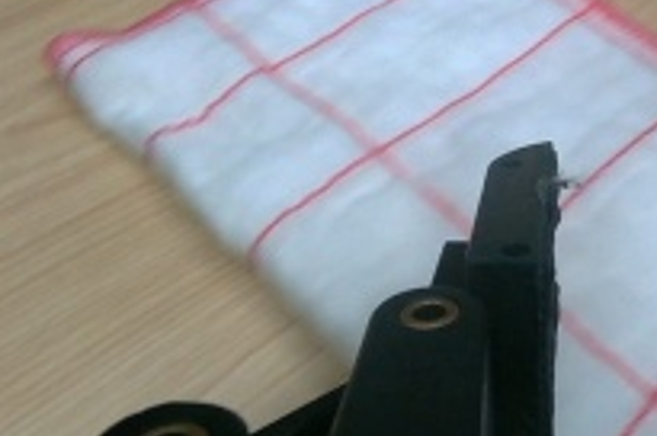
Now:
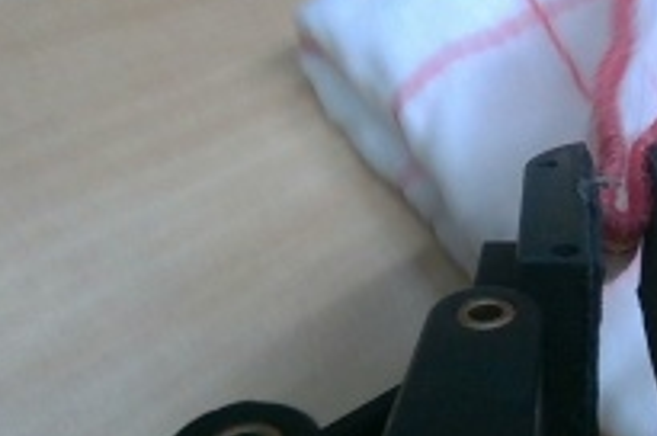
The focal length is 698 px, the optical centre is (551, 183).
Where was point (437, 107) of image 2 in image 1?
hidden
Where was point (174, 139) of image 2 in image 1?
out of view
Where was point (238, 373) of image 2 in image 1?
out of view
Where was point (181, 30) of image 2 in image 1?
[200, 328]
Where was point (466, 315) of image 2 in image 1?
on the gripper
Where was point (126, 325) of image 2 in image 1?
out of view
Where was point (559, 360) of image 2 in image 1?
on the gripper
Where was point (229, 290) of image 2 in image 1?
out of view
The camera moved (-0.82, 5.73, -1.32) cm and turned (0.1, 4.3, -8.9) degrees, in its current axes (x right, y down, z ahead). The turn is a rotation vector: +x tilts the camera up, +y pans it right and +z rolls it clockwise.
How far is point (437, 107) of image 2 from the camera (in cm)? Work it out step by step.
Same point in image 1: hidden, so can't triangulate
Estimated depth ≈ 14.3 cm
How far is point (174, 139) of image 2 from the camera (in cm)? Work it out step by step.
Same point in image 1: out of view, so can't triangulate
Estimated depth ≈ 15.2 cm
